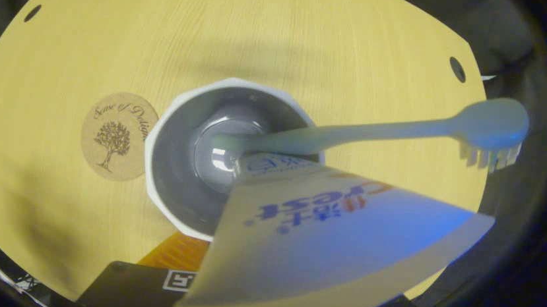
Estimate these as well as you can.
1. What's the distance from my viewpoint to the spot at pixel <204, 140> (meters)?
around 0.168 m
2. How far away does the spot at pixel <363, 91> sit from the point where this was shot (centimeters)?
around 20.3 cm
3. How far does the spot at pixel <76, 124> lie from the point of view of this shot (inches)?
around 5.8 in
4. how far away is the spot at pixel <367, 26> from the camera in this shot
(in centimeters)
around 21.1 cm
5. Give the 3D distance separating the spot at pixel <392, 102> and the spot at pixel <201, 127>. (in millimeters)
around 206 mm
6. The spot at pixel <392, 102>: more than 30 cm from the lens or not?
no
